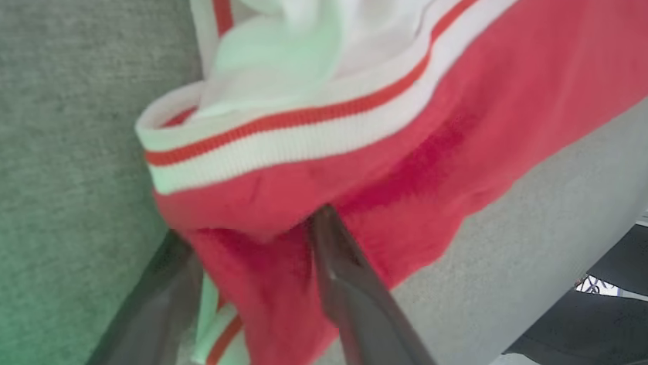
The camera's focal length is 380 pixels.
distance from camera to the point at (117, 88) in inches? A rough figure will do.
3

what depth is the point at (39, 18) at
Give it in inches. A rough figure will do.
2

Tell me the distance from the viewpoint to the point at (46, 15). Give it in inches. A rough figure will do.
2

